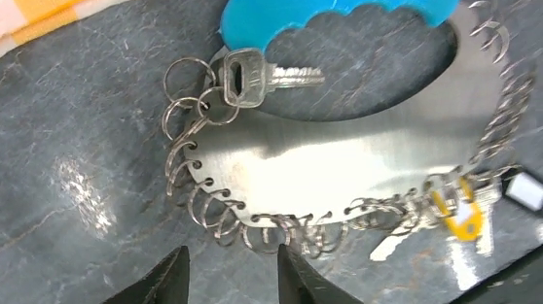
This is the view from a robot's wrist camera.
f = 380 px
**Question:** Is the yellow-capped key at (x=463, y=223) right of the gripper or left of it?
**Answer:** right

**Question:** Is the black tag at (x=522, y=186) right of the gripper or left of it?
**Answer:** right

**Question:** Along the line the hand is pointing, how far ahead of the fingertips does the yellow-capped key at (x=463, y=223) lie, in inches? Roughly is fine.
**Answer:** approximately 2in

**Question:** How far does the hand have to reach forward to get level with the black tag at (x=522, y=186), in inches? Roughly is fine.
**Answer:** approximately 3in

